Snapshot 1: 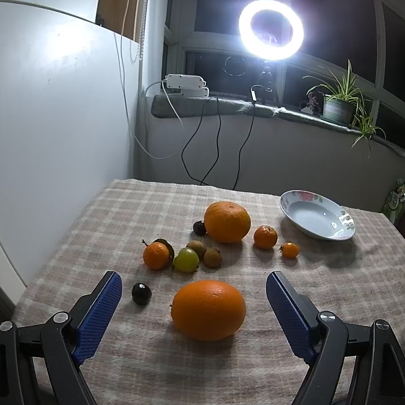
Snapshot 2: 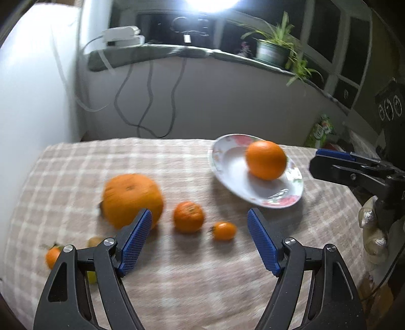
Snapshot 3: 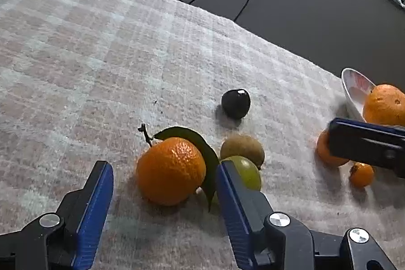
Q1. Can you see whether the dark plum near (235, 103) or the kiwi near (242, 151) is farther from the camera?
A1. The dark plum.

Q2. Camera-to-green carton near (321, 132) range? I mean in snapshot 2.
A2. 27 inches.

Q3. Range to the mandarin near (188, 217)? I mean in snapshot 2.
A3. 6 inches.

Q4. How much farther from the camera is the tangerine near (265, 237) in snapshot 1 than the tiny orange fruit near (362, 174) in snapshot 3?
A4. 4 inches.

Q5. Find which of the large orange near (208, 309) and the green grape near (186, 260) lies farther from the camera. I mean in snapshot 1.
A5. The green grape.

